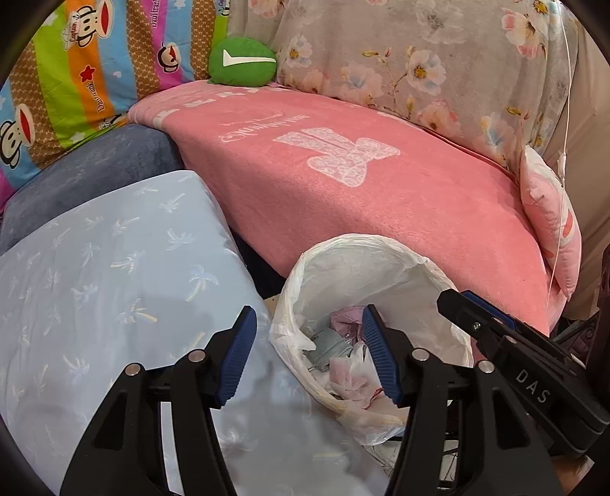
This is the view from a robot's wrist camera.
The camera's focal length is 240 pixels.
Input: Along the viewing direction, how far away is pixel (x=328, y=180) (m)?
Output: The range from the camera to pixel (x=328, y=180) is 0.367m.
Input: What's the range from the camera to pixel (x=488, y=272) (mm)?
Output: Pixel (x=488, y=272) sits 288mm from the camera.
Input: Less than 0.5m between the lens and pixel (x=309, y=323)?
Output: yes
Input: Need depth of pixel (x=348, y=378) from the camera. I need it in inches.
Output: In camera coordinates, pixel (x=348, y=378) has a depth of 12.7in.
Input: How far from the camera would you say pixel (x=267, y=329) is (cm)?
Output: The distance between the lens and pixel (x=267, y=329) is 23.1cm.
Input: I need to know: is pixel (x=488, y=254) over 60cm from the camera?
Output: no
